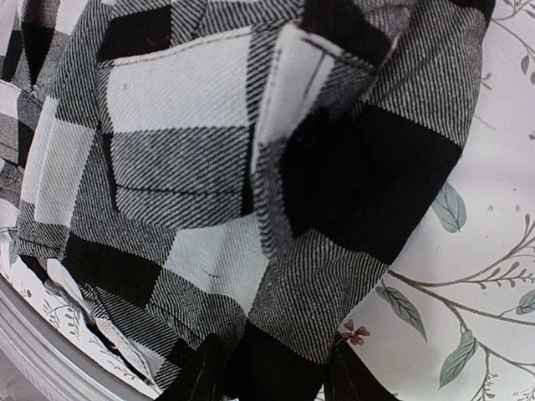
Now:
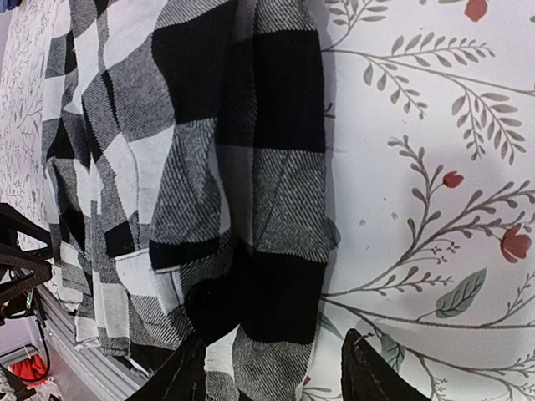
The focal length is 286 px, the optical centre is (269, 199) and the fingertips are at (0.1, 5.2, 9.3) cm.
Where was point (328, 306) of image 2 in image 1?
[425, 297]
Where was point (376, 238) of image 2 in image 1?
[497, 228]
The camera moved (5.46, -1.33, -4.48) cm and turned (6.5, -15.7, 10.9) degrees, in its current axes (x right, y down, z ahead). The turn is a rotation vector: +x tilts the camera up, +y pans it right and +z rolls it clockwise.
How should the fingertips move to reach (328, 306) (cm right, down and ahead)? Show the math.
Same point in image 1: (425, 297)
Lens distortion: too large to triangulate
Depth ≈ 10.5 cm
Right of the camera ≈ 2.3 cm
Down from the camera ≈ 4.2 cm
From the fingertips = (right, down, depth) - fingertips = (2.3, 4.2, 10.5) - (0.1, 5.2, 9.3) = (2.2, -1.0, 1.2) cm
Between the fingers? maybe
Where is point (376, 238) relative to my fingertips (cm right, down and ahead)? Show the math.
Same point in image 1: (497, 228)
Lens distortion: too large to triangulate
Depth ≈ 9.3 cm
Right of the camera ≈ 3.7 cm
Down from the camera ≈ 1.4 cm
From the fingertips = (right, down, depth) - fingertips = (3.7, 1.4, 9.3) - (0.1, 5.2, 9.3) = (3.6, -3.8, 0.0) cm
Between the fingers? no
